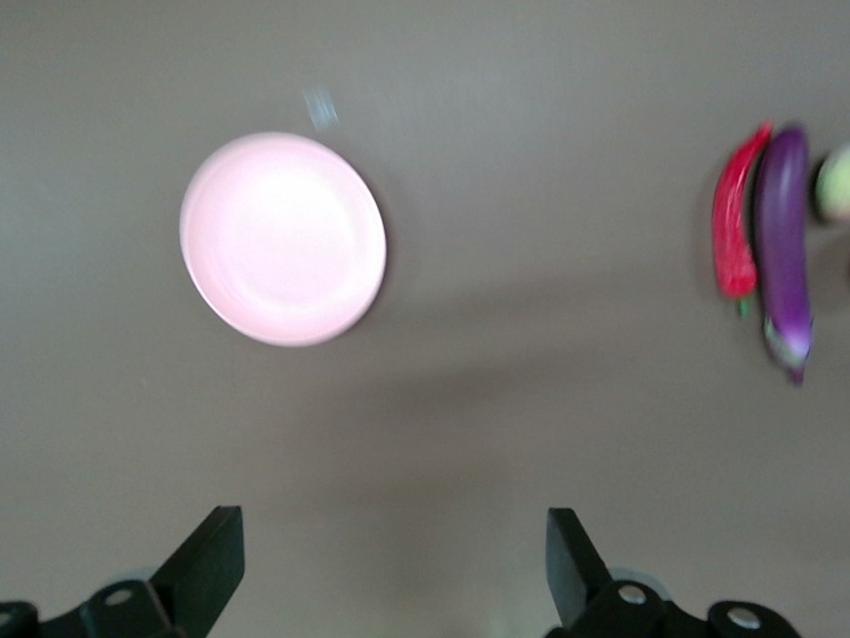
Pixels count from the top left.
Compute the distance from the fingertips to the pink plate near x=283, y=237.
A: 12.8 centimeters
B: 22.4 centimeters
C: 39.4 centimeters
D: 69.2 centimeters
C
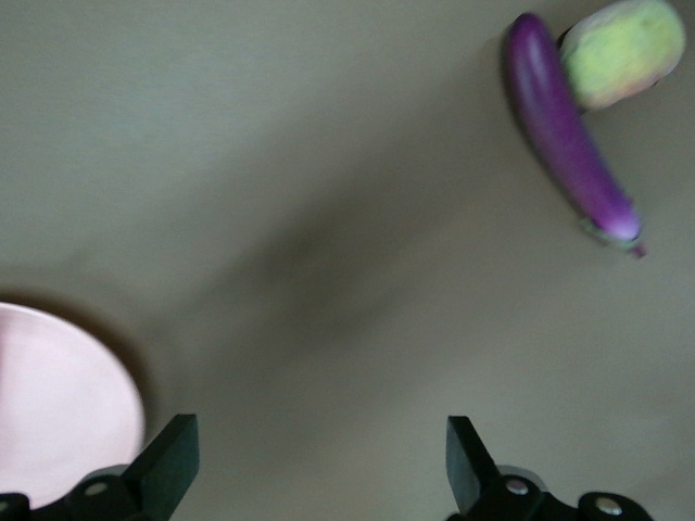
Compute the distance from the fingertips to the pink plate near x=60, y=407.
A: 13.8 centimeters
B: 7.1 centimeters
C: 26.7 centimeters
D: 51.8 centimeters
C
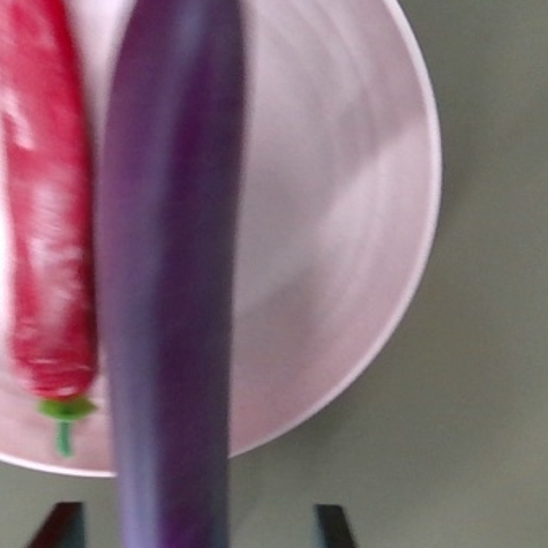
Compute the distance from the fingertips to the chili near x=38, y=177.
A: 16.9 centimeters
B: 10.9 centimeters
B
